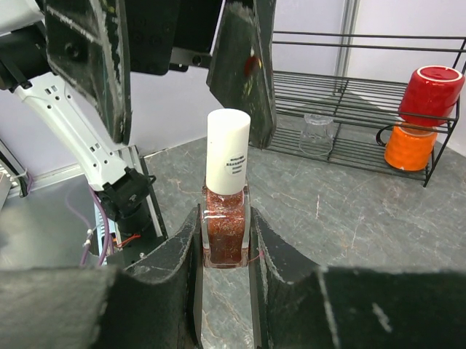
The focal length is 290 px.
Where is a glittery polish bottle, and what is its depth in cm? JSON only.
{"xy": [226, 207], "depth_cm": 11.2}
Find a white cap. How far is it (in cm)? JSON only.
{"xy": [228, 125], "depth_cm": 9.6}
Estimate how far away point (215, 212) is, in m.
0.112
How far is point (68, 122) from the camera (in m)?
0.445
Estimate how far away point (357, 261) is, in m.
0.499
